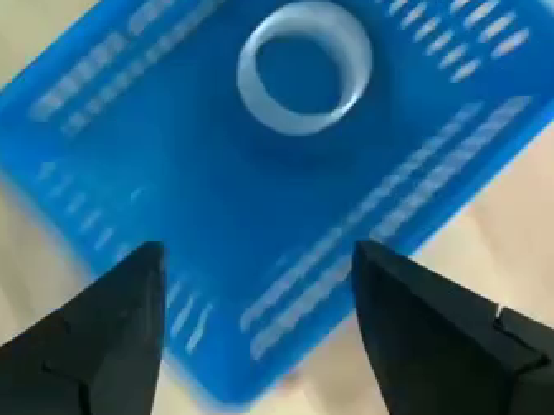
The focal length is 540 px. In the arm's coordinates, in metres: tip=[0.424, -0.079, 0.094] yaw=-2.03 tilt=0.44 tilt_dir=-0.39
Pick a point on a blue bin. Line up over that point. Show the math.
Blue bin: pixel (118, 138)
Going straight down, the gripper lands at: (258, 250)
Gap right in the image: about -0.053 m
Gap up in the image: about 0.043 m
Image right, in the arm's axes = (cos(yaw), sin(yaw)) = (cos(-2.03), sin(-2.03)) = (-0.443, -0.896)
Image up, in the arm's axes = (-sin(yaw), cos(yaw)) = (0.896, -0.443)
Move = gap right * image right + gap up * image up = -0.053 * (-0.443, -0.896) + 0.043 * (0.896, -0.443) = (0.062, 0.028) m
Goal = tip + move = (0.424, -0.079) + (0.062, 0.028) = (0.486, -0.051) m
Distance to move = sqrt(0.062^2 + 0.028^2) = 0.068 m
Lined up already (within 0.02 m)? 0.068 >= 0.02, so no
